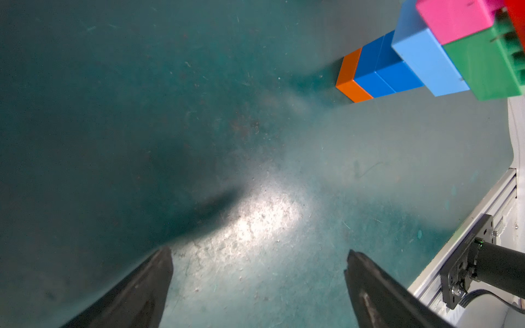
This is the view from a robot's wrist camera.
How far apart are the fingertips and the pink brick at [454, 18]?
Roughly 14 centimeters.
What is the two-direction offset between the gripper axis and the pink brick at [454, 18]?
Right 9 centimeters / up 10 centimeters.
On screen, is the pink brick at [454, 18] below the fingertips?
No.
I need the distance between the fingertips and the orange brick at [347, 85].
Roughly 15 centimeters.
